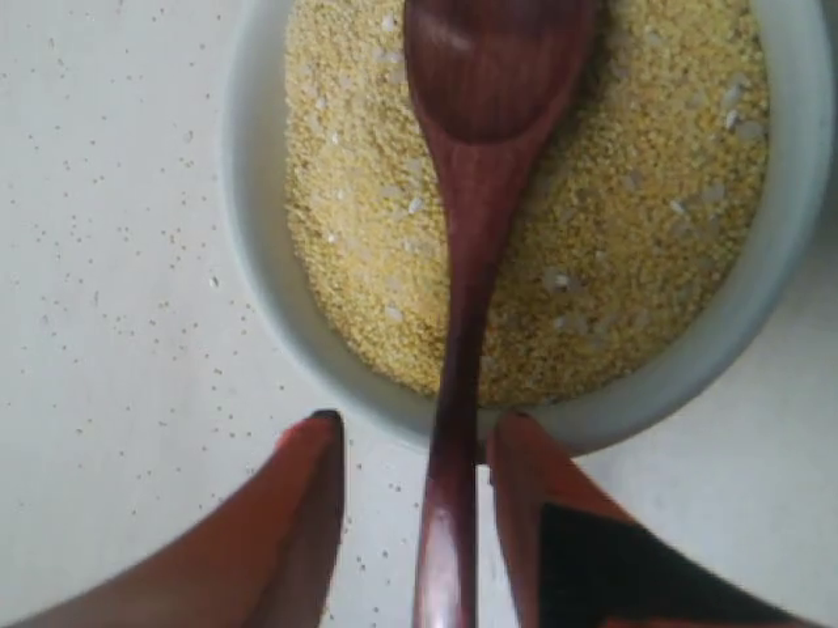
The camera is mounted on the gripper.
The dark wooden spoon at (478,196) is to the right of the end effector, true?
Yes.
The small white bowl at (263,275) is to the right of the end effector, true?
No.
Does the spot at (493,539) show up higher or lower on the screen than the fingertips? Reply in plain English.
In the photo, the spot at (493,539) appears lower than the fingertips.
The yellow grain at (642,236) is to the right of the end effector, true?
Yes.
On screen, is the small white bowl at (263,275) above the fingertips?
Yes.
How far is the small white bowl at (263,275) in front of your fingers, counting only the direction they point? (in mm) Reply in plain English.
Only counting the approach direction, the small white bowl at (263,275) is forward of the fingertip plane by 46 millimeters.
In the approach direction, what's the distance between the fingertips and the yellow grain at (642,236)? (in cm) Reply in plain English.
Moving straight along its axis, the tool tip reaches the level of the yellow grain at (642,236) after 1.5 centimeters.
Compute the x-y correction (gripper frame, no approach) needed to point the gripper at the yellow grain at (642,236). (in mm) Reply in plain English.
The alignment correction needed for the yellow grain at (642,236) in the gripper's frame is 40 millimeters to the right and 38 millimeters up.
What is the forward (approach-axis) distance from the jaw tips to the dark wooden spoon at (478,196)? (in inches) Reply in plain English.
Only counting the approach direction, the dark wooden spoon at (478,196) is forward of the fingertip plane by 0.9 inches.
